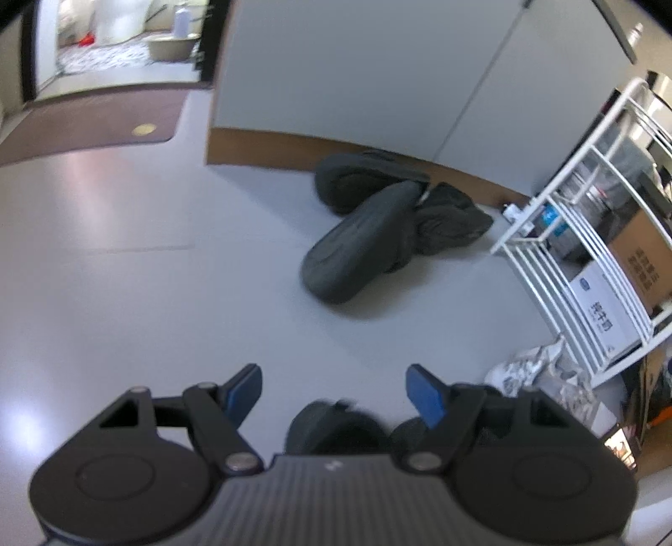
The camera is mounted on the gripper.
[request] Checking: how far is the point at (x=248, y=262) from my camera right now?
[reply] approx. 0.430 m
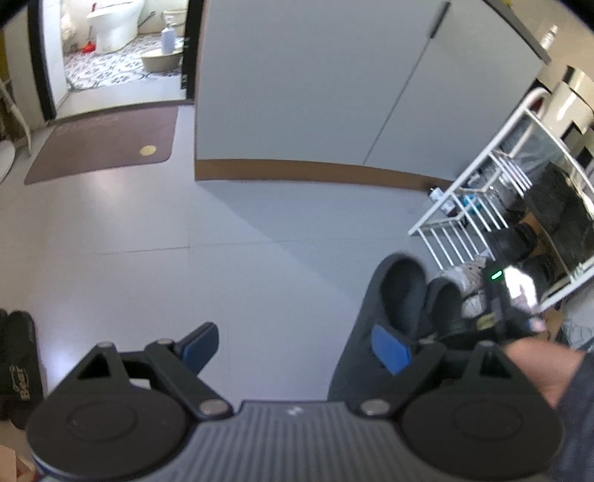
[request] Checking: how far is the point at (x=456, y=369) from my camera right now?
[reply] approx. 0.084 m
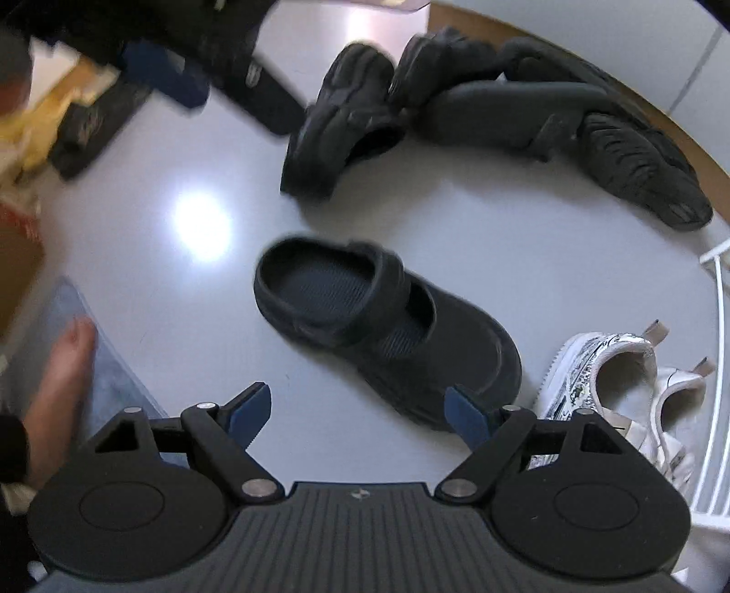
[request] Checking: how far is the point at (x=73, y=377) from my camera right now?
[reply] approx. 0.299 m
